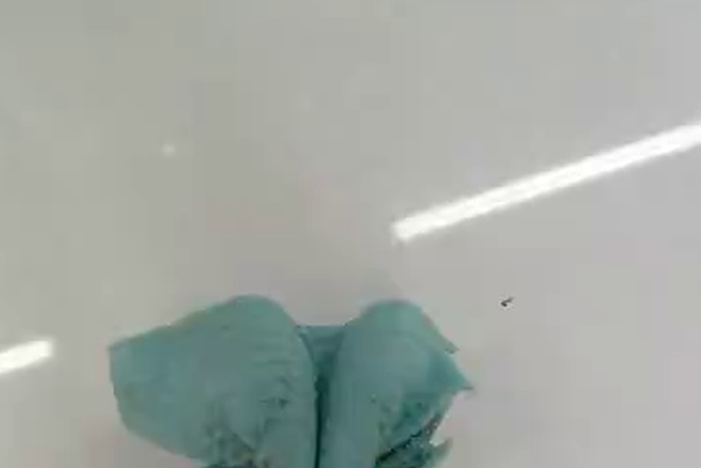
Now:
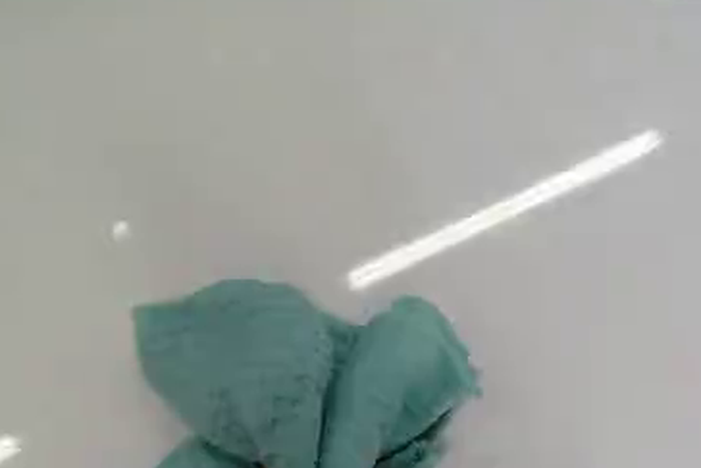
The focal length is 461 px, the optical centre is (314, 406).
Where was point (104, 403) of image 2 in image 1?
[303, 249]
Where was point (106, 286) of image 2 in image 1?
[308, 153]
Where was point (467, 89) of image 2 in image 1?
[629, 25]
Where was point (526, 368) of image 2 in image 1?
[647, 269]
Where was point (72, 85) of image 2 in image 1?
out of view
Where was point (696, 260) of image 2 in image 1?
out of view
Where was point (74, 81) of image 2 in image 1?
out of view
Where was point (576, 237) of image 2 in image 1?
out of view
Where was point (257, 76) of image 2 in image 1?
out of view
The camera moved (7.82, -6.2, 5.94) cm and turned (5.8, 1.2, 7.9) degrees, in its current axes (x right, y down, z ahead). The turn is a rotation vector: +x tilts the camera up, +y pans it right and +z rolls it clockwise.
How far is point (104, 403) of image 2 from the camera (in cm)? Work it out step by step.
In image 1: (303, 249)
Lens distortion: small
Corrected for the turn = (303, 249) rotated by (-5.8, -1.2, -7.9) degrees = (276, 303)
Shift in x = 276 - 104 = 172 px
Pixels from centre = 276 - 314 = -38 px
Depth = (focal length * move right - pixels from centre * move ahead) / shift = (461 * 7.82 - (-38) * 5.94) / 172 = (3605.02 - (-225.72)) / 172 = 3830.74 / 172 = 22.3 cm
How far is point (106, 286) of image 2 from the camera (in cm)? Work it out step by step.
In image 1: (308, 153)
Lens distortion: small
Corrected for the turn = (308, 153) rotated by (-5.8, -1.2, -7.9) degrees = (269, 214)
Shift in x = 269 - 106 = 163 px
Pixels from centre = 269 - 314 = -45 px
Depth = (focal length * move right - pixels from centre * move ahead) / shift = (461 * 7.82 - (-45) * 5.94) / 163 = (3605.02 - (-267.3)) / 163 = 3872.32 / 163 = 23.8 cm
